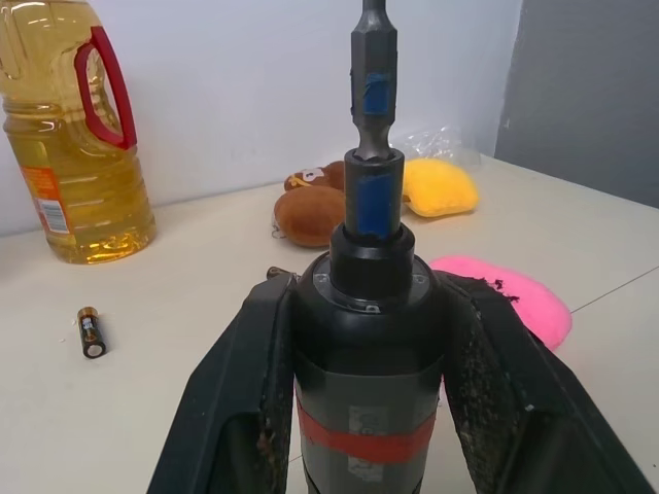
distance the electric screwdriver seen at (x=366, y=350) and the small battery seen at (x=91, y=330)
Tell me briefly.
Roughly 27.0 centimeters in a straight line.
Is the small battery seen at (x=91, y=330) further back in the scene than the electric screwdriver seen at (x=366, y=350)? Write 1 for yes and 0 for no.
1
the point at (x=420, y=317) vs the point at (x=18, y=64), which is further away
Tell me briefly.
Farther: the point at (x=18, y=64)
